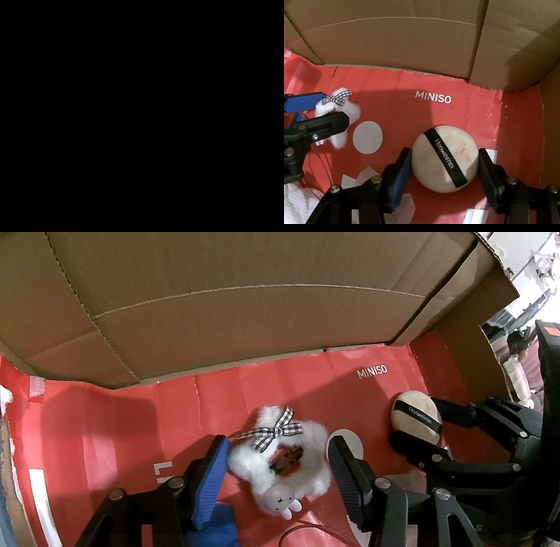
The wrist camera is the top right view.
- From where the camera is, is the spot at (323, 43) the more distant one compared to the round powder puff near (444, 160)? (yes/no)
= yes
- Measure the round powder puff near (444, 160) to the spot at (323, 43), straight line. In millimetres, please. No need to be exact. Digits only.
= 183
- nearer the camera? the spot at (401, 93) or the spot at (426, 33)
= spot at (426, 33)
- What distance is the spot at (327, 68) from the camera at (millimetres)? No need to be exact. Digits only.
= 180
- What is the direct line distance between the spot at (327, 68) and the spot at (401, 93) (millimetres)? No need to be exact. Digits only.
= 130
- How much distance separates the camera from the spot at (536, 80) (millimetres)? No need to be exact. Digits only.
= 103
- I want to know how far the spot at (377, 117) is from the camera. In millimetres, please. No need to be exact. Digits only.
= 142
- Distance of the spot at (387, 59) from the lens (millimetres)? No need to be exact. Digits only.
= 145
